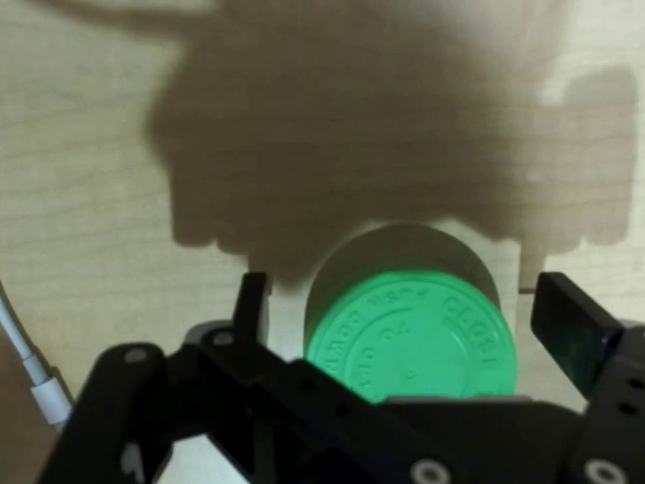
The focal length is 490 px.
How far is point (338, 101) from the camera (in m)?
0.166
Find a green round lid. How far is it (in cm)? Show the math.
Pixel: (411, 338)
Edges: (309, 340), (509, 329)
Apparent size = √((509 − 309)² + (340 − 329)²) = 200 px
Real size ≈ 6.4 cm
Depth = focal length × real size ÷ apparent size = 490 × 6.4 ÷ 200 = 15.7 cm
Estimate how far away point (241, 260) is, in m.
0.174
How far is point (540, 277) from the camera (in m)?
0.157
